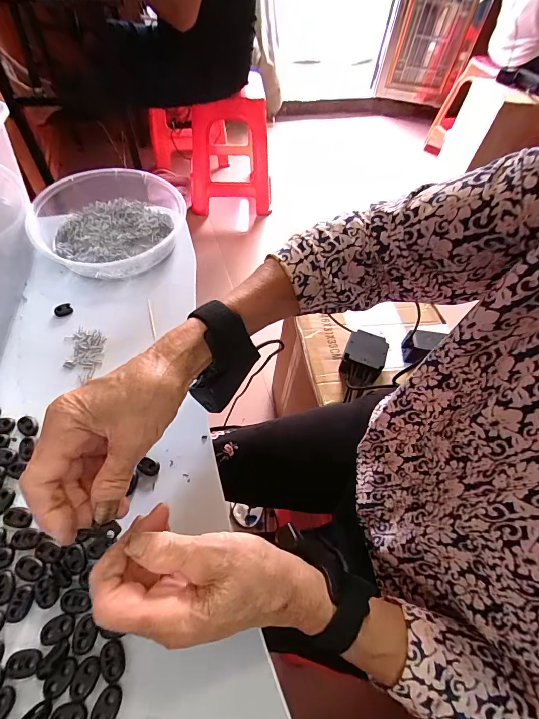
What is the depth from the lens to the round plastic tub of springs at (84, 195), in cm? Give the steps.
Edges: (26, 222), (186, 223)
True span parallel to the image plane ≈ 20.8 cm
Span in the image = √((186 - 26)² + (223 - 222)²) = 160 px
Focal length ≈ 340 px
Distance from the camera = focal length · true span / span in the image = 340 · 20.8 / 160 = 44.2 cm
